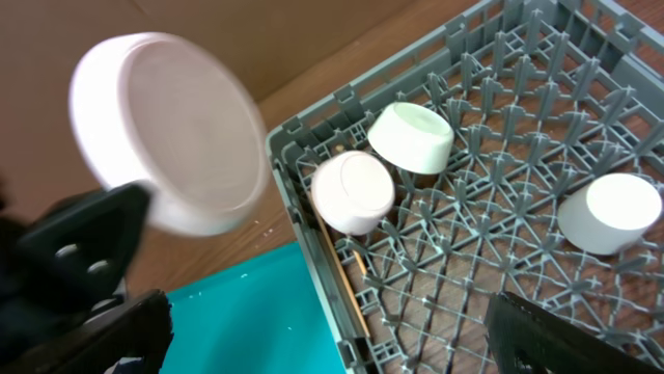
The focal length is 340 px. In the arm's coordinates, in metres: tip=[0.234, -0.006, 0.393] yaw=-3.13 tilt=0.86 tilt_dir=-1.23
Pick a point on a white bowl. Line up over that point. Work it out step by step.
White bowl: at (167, 124)
Where the gripper would land: (436, 316)
Offset right in the image ~ -0.149 m
Offset up in the image ~ 0.127 m
Image right, in the arm's axes = (cos(yaw), sin(yaw)) = (cos(-3.13), sin(-3.13)) = (-1.000, -0.012)
Image up, in the arm's axes = (-sin(yaw), cos(yaw)) = (0.012, -1.000)
Move = offset right * image right + offset up * image up = -0.149 * (-1.000, -0.012) + 0.127 * (0.012, -1.000) = (0.151, -0.125) m
Goal = tip + move = (0.234, -0.006) + (0.151, -0.125) = (0.385, -0.131) m
Distance to move = sqrt(0.151**2 + (-0.125)**2) = 0.196 m
Lined up before the move (within 0.02 m)? 0.196 >= 0.02, so no
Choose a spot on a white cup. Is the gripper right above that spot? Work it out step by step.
White cup: at (609, 212)
Where the gripper would land: (436, 316)
Offset right in the image ~ 0.180 m
Offset up in the image ~ 0.094 m
Image right, in the arm's axes = (cos(yaw), sin(yaw)) = (cos(-3.13), sin(-3.13)) = (-1.000, -0.012)
Image up, in the arm's axes = (-sin(yaw), cos(yaw)) = (0.012, -1.000)
Move = offset right * image right + offset up * image up = 0.180 * (-1.000, -0.012) + 0.094 * (0.012, -1.000) = (-0.179, -0.096) m
Goal = tip + move = (0.234, -0.006) + (-0.179, -0.096) = (0.055, -0.102) m
Distance to move = sqrt((-0.179)**2 + (-0.096)**2) = 0.203 m
Lined up (within 0.02 m)? 0.203 >= 0.02, so no
